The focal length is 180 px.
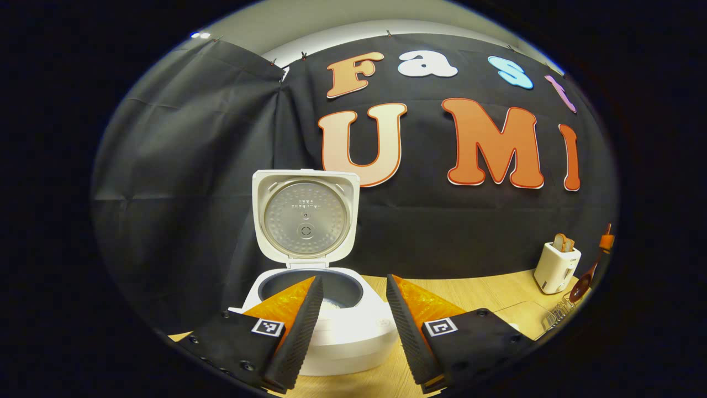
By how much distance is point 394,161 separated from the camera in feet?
1.740

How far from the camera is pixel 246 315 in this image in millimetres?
67

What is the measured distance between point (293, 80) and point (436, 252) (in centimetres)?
121.9

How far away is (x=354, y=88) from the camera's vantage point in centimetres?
58.4

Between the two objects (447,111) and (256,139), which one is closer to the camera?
(447,111)

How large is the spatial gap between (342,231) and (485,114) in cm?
60.0

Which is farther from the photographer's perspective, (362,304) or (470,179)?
(470,179)

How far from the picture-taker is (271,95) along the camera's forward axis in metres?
0.759

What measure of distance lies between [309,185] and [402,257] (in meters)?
0.449

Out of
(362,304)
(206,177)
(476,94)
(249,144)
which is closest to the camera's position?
(362,304)

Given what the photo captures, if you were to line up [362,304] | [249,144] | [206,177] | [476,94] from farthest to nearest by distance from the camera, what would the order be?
[249,144], [206,177], [476,94], [362,304]

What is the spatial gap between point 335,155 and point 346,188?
27.9 centimetres

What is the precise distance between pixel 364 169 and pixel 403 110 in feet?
0.872

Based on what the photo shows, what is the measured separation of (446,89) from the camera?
41.5 centimetres

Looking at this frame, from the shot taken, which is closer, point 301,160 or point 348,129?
point 348,129

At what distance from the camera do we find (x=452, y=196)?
478 mm

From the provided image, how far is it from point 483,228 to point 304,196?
554 mm

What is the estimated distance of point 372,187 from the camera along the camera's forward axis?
1.888 feet

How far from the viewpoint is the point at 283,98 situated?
30.86 inches

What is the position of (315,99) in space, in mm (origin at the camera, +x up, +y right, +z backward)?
(548, -174, -691)

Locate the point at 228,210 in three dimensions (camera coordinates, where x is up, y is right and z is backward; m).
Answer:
(-0.039, -0.495, -0.578)

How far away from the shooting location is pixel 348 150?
23.96 inches

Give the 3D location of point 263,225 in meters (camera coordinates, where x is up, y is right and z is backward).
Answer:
(-0.065, -0.213, -0.380)
